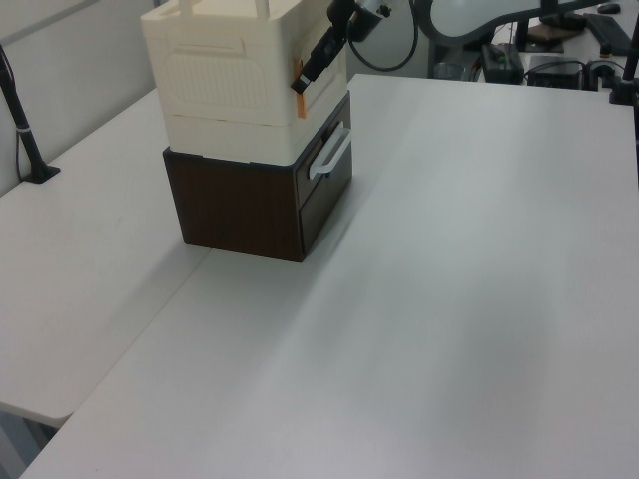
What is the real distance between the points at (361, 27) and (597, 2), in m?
0.319
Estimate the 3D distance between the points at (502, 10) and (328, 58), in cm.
25.9
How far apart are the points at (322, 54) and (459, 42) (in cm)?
20.8
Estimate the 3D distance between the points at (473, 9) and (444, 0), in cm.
3.8
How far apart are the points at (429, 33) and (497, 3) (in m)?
0.092
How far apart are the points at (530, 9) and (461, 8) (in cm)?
8.7
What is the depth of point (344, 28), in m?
0.905
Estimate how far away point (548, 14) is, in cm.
77.0
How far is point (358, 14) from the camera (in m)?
0.891
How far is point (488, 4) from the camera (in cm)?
76.1
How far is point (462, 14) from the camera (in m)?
0.766
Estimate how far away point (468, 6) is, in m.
0.761
